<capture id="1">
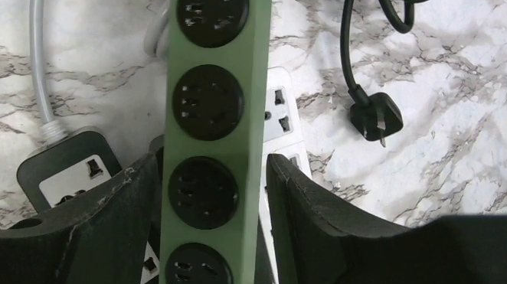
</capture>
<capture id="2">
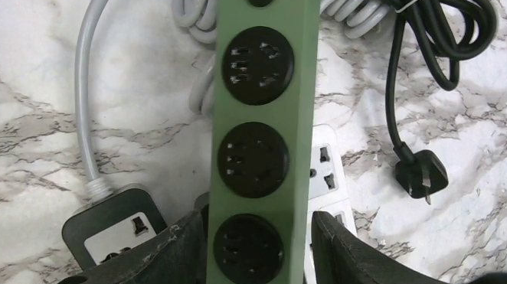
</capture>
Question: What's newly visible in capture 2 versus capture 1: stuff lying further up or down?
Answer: Up.

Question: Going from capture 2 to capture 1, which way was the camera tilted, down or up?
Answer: Down.

